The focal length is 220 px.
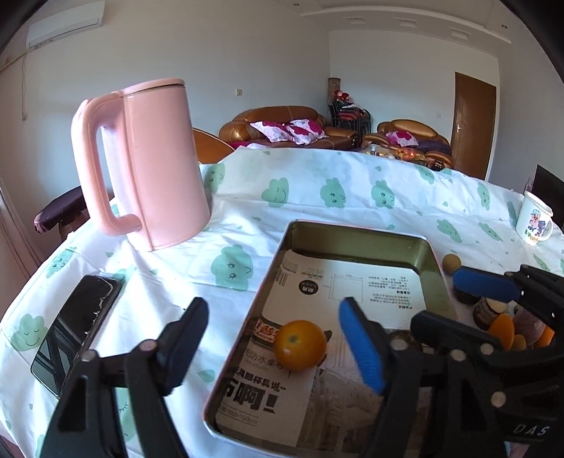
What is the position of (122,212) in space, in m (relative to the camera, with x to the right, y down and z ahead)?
(-0.205, -0.025, 0.232)

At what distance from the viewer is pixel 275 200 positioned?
36.3 cm

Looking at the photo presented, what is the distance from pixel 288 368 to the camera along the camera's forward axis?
13.6cm

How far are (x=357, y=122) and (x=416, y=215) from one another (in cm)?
389.8

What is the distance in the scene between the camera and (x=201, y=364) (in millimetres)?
136

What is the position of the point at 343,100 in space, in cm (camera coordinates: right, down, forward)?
(118.7, -246.1, 361.3)

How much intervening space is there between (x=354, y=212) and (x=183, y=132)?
270 millimetres

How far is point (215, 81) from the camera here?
7.038ft

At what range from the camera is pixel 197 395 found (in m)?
0.11

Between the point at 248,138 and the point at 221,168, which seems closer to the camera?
the point at 221,168

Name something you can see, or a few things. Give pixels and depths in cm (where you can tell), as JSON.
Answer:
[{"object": "printed paper", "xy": [346, 285], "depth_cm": 20.6}, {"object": "white cartoon mug", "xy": [533, 221]}, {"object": "orange", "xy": [299, 344], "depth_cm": 12.5}, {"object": "black phone", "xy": [75, 328]}, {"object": "pink kettle", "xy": [145, 165], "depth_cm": 21.4}, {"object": "tin tray", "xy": [355, 234], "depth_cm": 21.8}]

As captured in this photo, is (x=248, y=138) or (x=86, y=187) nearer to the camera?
(x=86, y=187)

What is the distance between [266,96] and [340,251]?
324.8 centimetres

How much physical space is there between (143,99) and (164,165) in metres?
0.09

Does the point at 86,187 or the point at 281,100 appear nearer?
the point at 86,187

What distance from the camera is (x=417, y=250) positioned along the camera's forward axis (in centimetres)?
20.3

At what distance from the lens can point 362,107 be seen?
3776 mm

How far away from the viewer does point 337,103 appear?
363.9 cm
